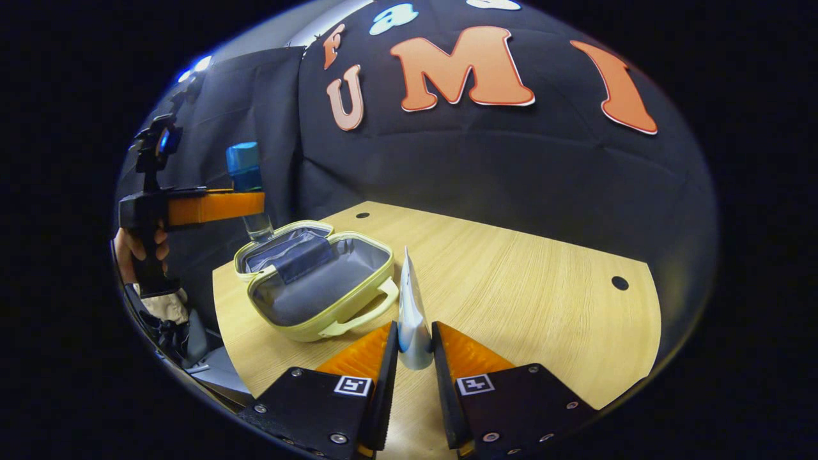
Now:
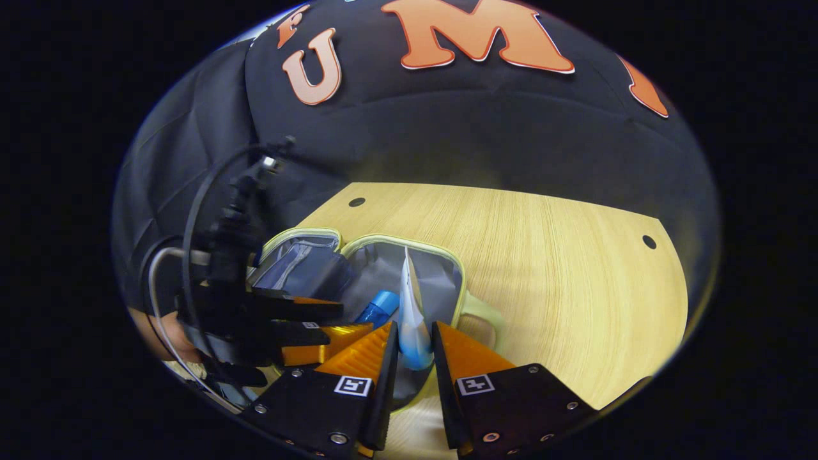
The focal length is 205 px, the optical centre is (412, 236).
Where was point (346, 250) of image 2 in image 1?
[331, 238]
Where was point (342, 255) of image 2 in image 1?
[327, 241]
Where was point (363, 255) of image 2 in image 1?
[343, 245]
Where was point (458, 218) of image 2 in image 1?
[428, 236]
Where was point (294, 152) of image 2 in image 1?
[328, 166]
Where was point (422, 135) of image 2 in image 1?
[416, 167]
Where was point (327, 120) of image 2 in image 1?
[353, 145]
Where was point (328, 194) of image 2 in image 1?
[345, 206]
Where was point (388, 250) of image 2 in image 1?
[361, 245]
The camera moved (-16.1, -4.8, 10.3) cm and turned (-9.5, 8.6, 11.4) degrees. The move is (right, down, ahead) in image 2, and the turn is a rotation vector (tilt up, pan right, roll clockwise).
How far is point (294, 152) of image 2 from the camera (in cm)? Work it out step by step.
In image 1: (328, 166)
Lens distortion: too large to triangulate
Estimated depth ≈ 65.2 cm
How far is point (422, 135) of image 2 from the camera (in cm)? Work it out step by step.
In image 1: (416, 167)
Lens distortion: too large to triangulate
Estimated depth ≈ 45.5 cm
